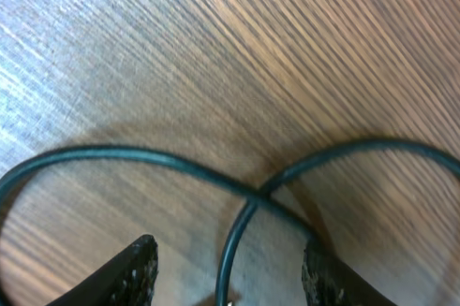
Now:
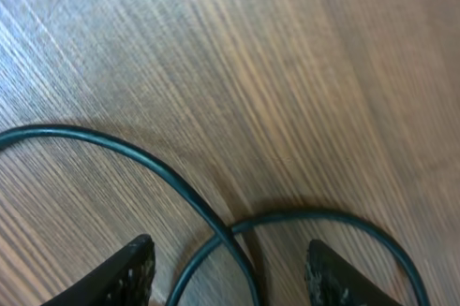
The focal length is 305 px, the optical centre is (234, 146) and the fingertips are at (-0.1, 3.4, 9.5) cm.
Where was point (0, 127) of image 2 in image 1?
[13, 161]
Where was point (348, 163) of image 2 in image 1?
[367, 78]
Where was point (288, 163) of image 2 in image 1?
[300, 98]
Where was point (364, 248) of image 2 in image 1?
[409, 169]
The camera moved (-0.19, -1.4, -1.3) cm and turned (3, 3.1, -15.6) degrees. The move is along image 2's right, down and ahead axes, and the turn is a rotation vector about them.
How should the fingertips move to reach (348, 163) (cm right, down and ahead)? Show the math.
Match in image 1: (367, 78)
Lens distortion: small
Corrected for the turn = (367, 78) rotated by (-3, -3.1, 15.6) degrees = (358, 131)
Parallax in y = 131 - 163 = -32 px
Pixels from centre = 131 - 146 = -15 px
Depth = (focal length * move down - pixels from centre * move ahead) / parallax = (305 * (-1.4) - (-15) * (-1.3)) / (-32) = (-427 - 19.5) / (-32) = -446.5 / (-32) = 14.0 cm
Right of the camera = (x - centre x) * depth / focal length = (348 - 234) * 14.0 / 305 = 5.2 cm
Down from the camera = (y - centre y) * depth / focal length = (163 - 146) * 14.0 / 305 = 0.8 cm
From the fingertips = (right, down, depth) - fingertips = (5.2, 0.8, 14.0) - (-0.1, 3.4, 9.5) = (5.3, -2.6, 4.5) cm
Would closing now pinch that exact spot? no
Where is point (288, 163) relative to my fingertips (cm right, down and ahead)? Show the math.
Match in image 1: (300, 98)
Lens distortion: small
Corrected for the turn = (300, 98) rotated by (-3, -3.1, 15.6) degrees = (291, 131)
Parallax in y = 131 - 163 = -32 px
Pixels from centre = 131 - 146 = -15 px
Depth = (focal length * move down - pixels from centre * move ahead) / parallax = (305 * (-1.4) - (-15) * (-1.3)) / (-32) = (-427 - 19.5) / (-32) = -446.5 / (-32) = 14.0 cm
Right of the camera = (x - centre x) * depth / focal length = (288 - 234) * 14.0 / 305 = 2.5 cm
Down from the camera = (y - centre y) * depth / focal length = (163 - 146) * 14.0 / 305 = 0.8 cm
From the fingertips = (right, down, depth) - fingertips = (2.5, 0.8, 14.0) - (-0.1, 3.4, 9.5) = (2.6, -2.6, 4.5) cm
Would closing now pinch that exact spot? no
